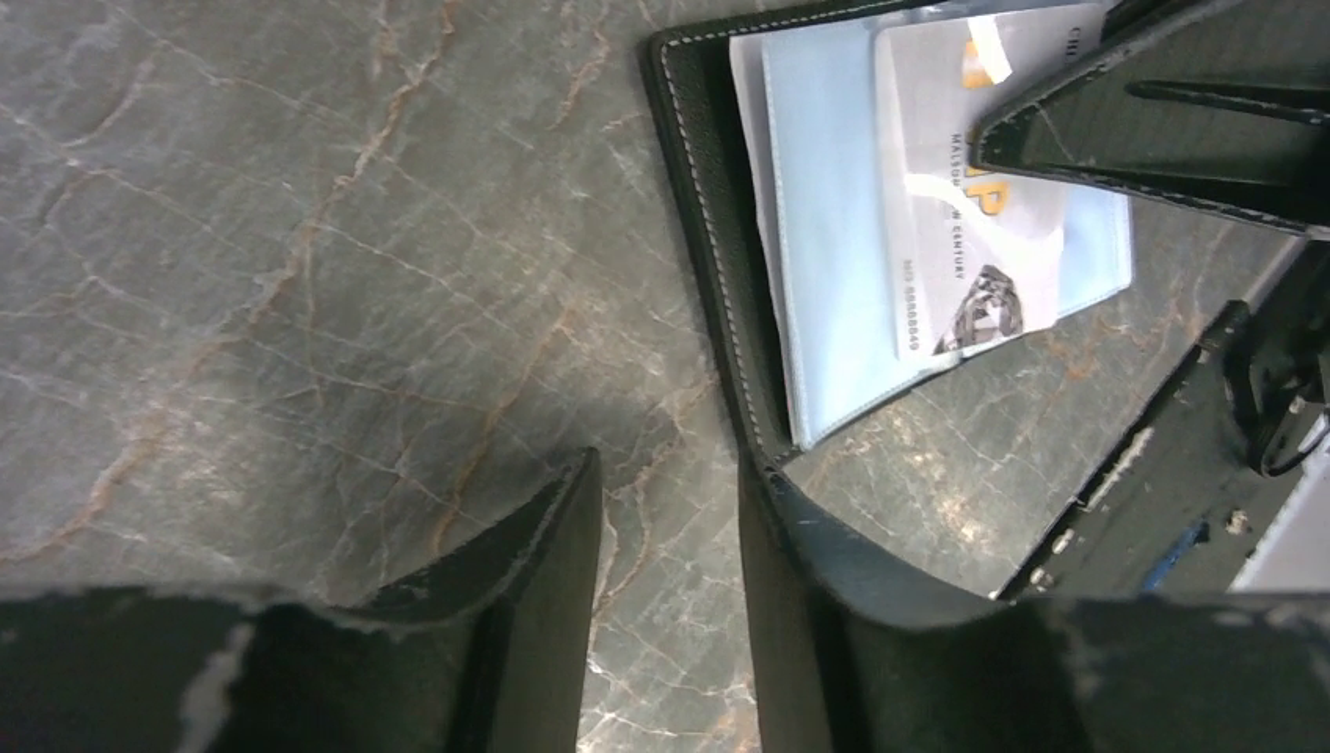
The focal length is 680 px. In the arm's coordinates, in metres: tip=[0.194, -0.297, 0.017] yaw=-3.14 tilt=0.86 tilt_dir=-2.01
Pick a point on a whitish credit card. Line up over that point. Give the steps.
Whitish credit card: pixel (973, 189)
Spot straight below the gripper: (646, 452)
Gap right in the picture ≈ 0.092 m
Gap up in the picture ≈ 0.065 m
Picture right, in the arm's axes = (cos(yaw), sin(yaw)) = (cos(-3.14), sin(-3.14)) = (-1.000, -0.002)
Picture up, in the arm's axes = (-sin(yaw), cos(yaw)) = (0.002, -1.000)
Move = gap right · picture right + gap up · picture up = 0.092 · (-1.000, -0.002) + 0.065 · (0.002, -1.000) = (-0.092, -0.065) m
Goal = tip + move = (0.194, -0.297) + (-0.092, -0.065) = (0.102, -0.362) m
Length of the move = √((-0.092)² + (-0.065)²) = 0.113 m
Lined up before the move (within 0.02 m)? 0.113 ≥ 0.02, so no
